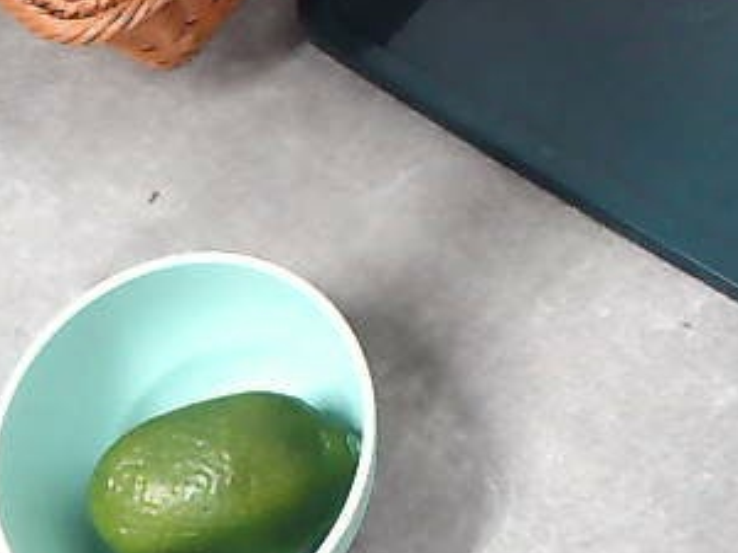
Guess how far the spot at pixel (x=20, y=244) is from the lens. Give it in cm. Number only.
42.6

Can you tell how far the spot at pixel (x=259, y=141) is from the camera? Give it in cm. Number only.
42.1

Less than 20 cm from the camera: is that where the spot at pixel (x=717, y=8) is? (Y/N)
N

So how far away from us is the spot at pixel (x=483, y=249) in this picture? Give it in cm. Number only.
37.7

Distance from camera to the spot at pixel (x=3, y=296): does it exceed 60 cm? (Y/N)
N

